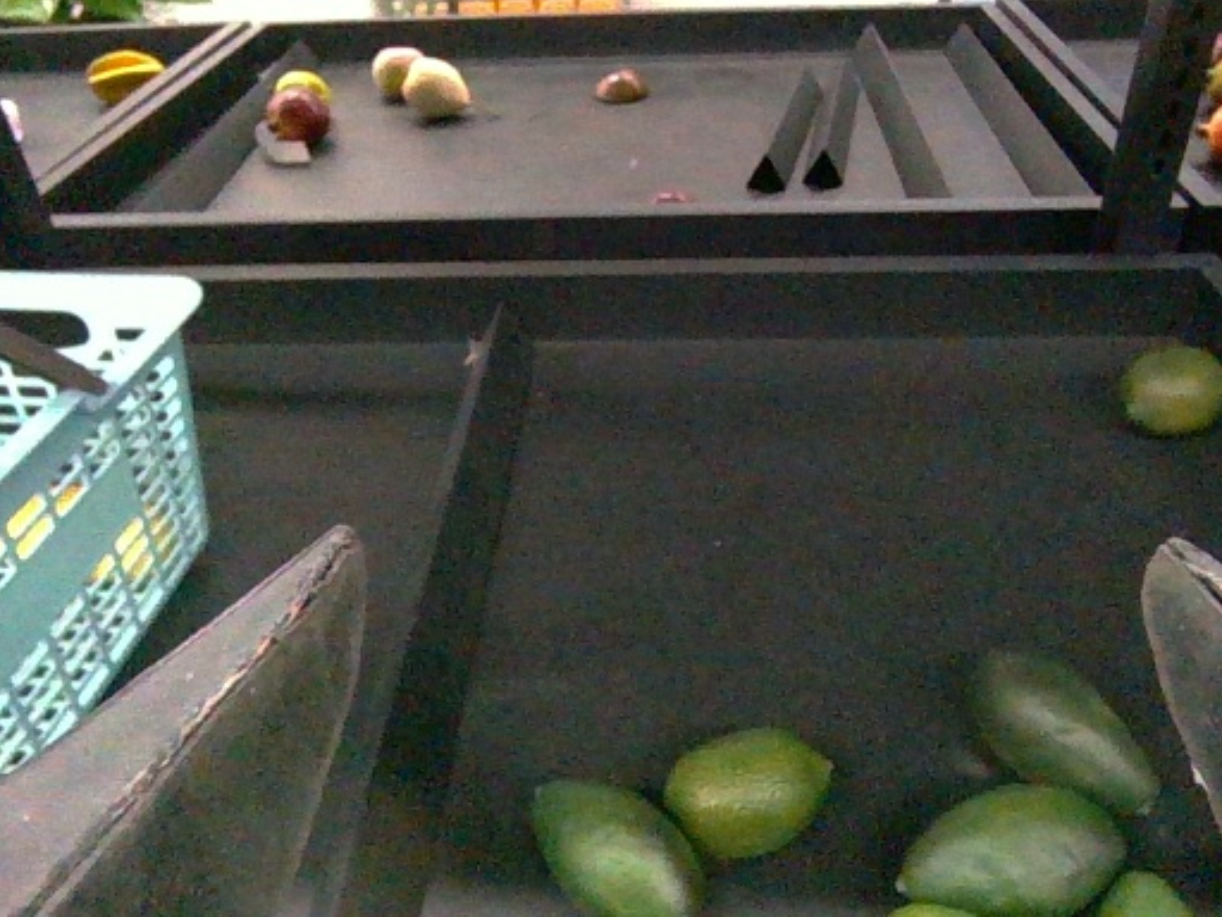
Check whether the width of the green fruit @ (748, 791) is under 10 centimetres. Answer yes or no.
yes
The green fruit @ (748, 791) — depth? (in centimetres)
It's roughly 45.2 centimetres from the lens.
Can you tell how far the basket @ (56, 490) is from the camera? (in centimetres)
Approximately 46.2 centimetres.
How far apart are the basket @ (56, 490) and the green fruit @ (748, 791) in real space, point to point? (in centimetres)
approx 36.7 centimetres
